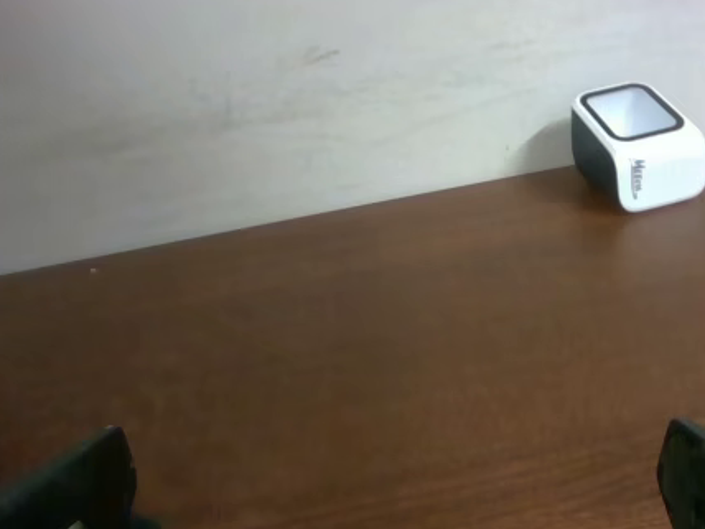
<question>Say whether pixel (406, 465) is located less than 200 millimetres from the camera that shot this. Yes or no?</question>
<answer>No.</answer>
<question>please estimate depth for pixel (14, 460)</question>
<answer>About 38.5 centimetres.</answer>
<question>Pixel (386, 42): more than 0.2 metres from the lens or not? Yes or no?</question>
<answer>Yes.</answer>
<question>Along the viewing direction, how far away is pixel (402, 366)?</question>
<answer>About 37.4 centimetres.</answer>
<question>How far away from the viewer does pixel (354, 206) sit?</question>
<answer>About 63.9 centimetres.</answer>
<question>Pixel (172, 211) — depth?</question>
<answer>About 65.1 centimetres.</answer>
